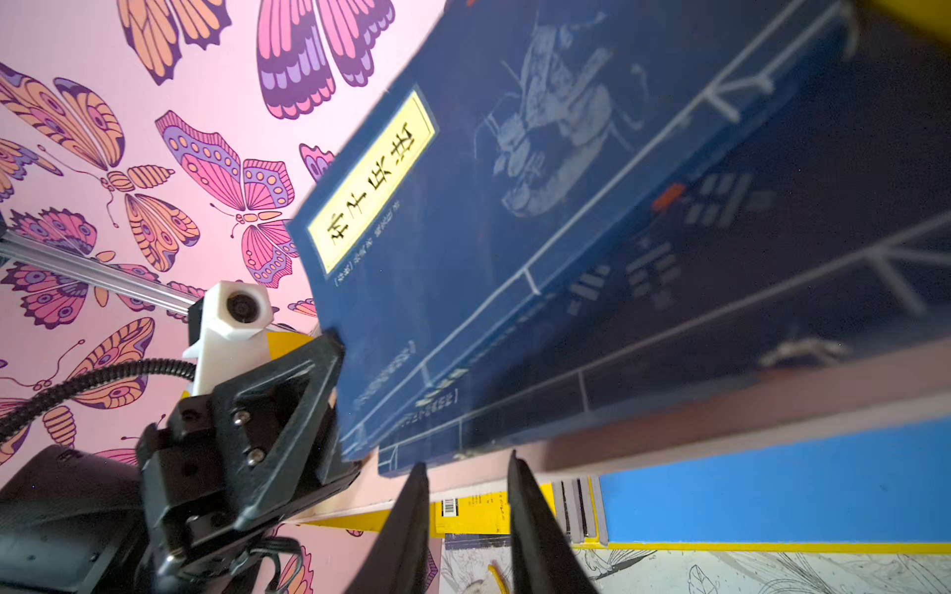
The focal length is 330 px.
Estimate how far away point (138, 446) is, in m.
0.160
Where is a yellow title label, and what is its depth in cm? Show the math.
Pixel: (361, 196)
Endpoints: (318, 252), (427, 111)
Apparent size = √((427 - 318)² + (252 - 111)²) = 178 px
Actual size ≈ 9.0 cm
Distance = focal length × actual size / apparent size = 330 × 9.0 / 178 = 16.7 cm
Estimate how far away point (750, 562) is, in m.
0.347
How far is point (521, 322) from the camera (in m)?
0.096
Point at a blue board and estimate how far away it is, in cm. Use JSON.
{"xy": [797, 252], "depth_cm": 5.4}
